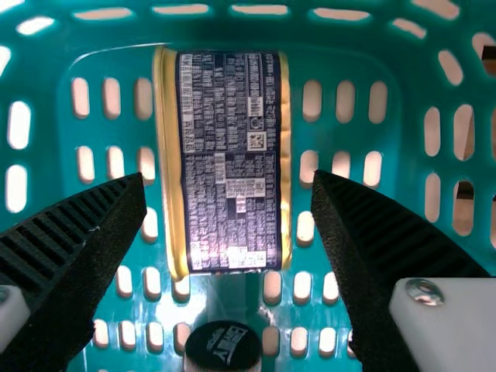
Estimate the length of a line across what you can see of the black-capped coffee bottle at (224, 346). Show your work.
Real size: about 3.9 cm
Edges: (185, 346), (261, 346)
Size in pixels = 261 - 185 = 76 px
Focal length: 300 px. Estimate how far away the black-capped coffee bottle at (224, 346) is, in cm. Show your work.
Distance = focal length * real size / size in pixels = 300 * 3.9 / 76 = 15.4 cm
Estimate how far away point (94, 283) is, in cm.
9.3
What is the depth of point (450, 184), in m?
0.130
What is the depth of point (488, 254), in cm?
11.2
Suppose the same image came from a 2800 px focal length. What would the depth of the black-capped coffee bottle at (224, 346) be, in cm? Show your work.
Distance = focal length * real size / size in pixels = 2800 * 3.9 / 76 = 143.7 cm
